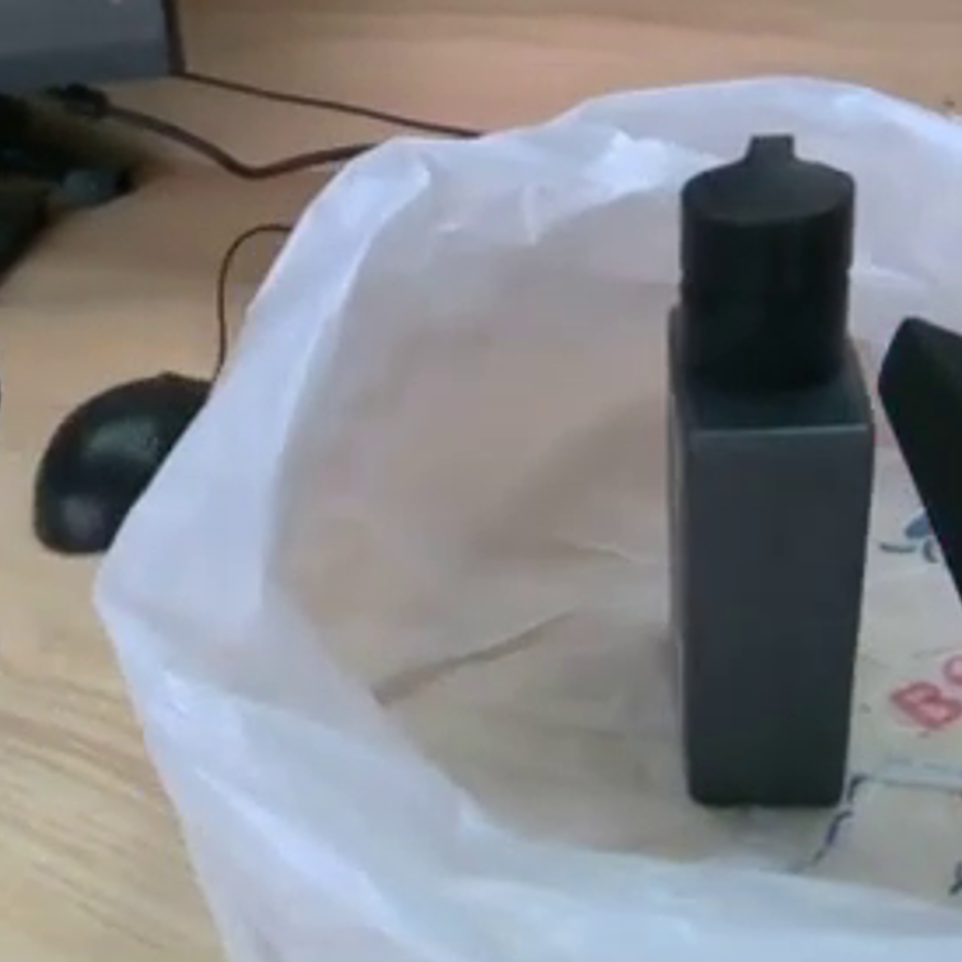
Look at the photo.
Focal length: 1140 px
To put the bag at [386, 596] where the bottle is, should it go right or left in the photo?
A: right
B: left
A

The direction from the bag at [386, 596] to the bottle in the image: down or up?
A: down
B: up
B

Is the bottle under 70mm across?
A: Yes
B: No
A

